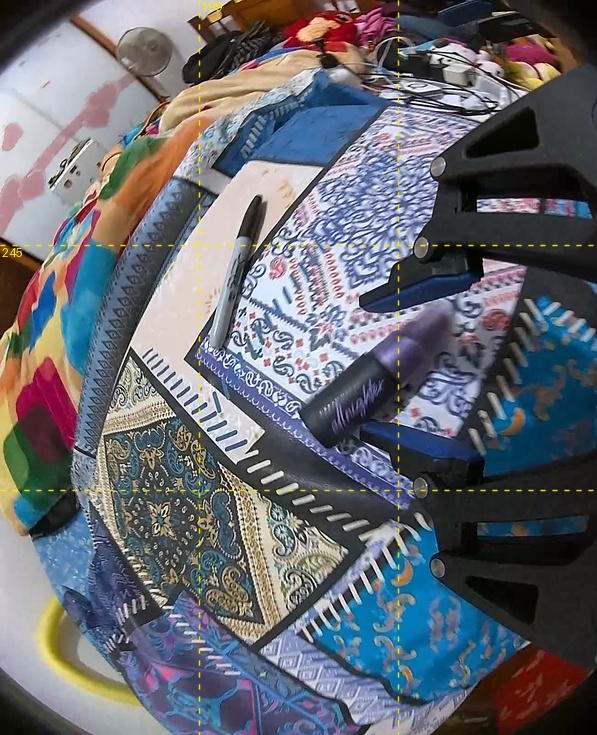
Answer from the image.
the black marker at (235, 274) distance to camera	18.0 cm
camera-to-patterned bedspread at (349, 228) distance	16.4 cm
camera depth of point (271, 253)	18.2 cm
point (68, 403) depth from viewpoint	30.8 cm
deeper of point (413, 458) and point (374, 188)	point (374, 188)
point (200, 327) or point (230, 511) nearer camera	point (230, 511)
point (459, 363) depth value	12.1 cm
